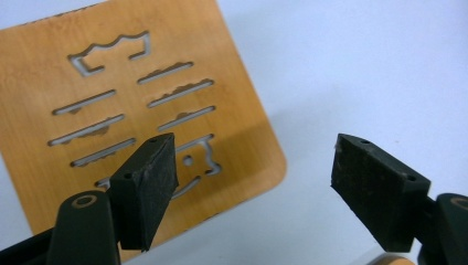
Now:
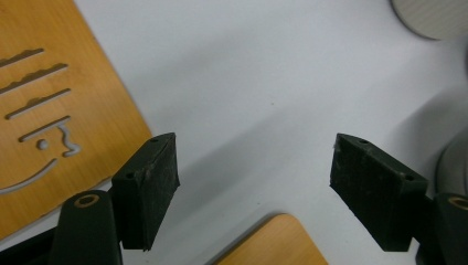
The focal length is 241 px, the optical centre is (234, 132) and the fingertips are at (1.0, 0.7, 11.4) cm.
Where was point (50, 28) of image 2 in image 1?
[200, 41]
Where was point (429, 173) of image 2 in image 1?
out of view
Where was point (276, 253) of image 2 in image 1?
out of view
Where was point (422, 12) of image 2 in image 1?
out of view
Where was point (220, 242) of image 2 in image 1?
out of view
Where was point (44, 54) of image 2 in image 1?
[193, 68]
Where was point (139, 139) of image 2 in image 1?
[275, 166]
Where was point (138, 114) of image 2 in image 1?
[275, 140]
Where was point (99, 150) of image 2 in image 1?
[238, 173]
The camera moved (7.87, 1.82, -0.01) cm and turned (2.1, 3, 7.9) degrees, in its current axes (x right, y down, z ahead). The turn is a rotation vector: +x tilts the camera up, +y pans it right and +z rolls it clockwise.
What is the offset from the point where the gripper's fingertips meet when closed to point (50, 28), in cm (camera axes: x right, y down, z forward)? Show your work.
In image 1: (200, 41)
Lens distortion: small
Without the rotation = (200, 41) rotated by (-2.1, -3, -7.9) degrees = (176, 56)
Disparity in x = 176 - 50 = 126 px
Pixels from centre = 176 - 234 = -58 px
Depth = (focal length * move right - pixels from centre * move ahead) / disparity = (241 * 7.87 - (-58) * (-0.01)) / 126 = (1896.67 - 0.58) / 126 = 1896.09 / 126 = 15.0 cm
Right of the camera: about -11.6 cm
Down from the camera: about -6.6 cm
Offset = (right, down, depth) - fingertips = (-11.6, -6.6, 15.0) - (1.0, 0.7, 11.4) = (-12.6, -7.3, 3.6) cm
Is that point where the fingertips would close? no
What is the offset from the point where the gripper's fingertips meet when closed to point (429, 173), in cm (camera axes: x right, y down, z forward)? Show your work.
In image 1: out of view, so can't triangulate
Depth by eye: about 19.4 cm
Right of the camera: about 16.0 cm
Down from the camera: about 3.3 cm
Offset = (right, down, depth) - fingertips = (16.0, 3.3, 19.4) - (1.0, 0.7, 11.4) = (15.0, 2.6, 8.0) cm
Is that point where the fingertips would close? no
